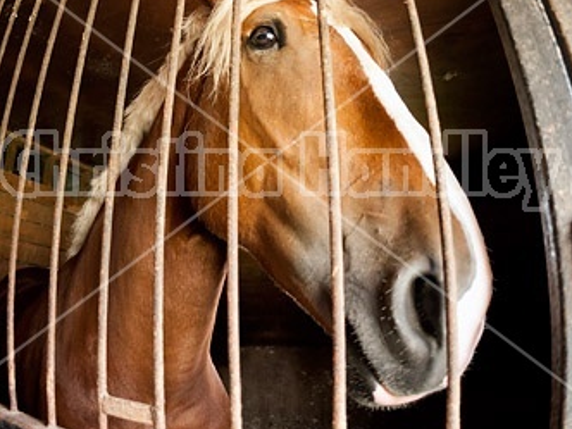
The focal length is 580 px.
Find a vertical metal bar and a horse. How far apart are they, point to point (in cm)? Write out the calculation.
Vertical metal bar: at (333, 193), depth ≈ 74.1 cm
Horse: at (266, 223), depth ≈ 109.0 cm
Offset across the image ≈ 11.5 cm
Depth offset = 109.0 - 74.1 = 34.9 cm
Total distance = √(offset across the image² + depth offset²) = √(11.5² + 34.9²) = 36.7 cm
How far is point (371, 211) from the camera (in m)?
0.925
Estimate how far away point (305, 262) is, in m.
1.022
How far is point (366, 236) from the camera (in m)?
0.908
